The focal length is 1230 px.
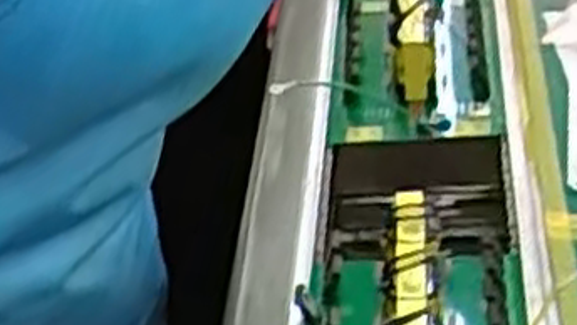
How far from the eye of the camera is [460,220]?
900 mm

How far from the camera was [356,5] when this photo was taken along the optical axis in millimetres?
1024

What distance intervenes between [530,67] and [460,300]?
269mm

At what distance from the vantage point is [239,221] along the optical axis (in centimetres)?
75.2

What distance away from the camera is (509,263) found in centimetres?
73.1

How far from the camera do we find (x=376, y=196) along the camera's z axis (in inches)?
36.09

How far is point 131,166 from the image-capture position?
61.3 cm

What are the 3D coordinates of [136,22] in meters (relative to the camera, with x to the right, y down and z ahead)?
(-0.063, -0.058, 0.515)

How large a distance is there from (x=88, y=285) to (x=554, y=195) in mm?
299

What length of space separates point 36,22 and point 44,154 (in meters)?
0.077

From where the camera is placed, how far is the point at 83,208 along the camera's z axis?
60.6 cm

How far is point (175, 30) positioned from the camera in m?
0.541

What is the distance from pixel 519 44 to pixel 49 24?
51.5 centimetres

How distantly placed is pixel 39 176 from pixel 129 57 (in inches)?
2.79

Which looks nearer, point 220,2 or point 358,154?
point 220,2

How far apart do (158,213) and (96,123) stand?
217 mm

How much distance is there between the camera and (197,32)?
55.3 cm

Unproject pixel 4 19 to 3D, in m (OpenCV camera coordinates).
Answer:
(-0.111, -0.056, 0.488)

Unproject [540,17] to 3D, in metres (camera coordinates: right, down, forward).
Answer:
(0.192, -0.110, 0.938)
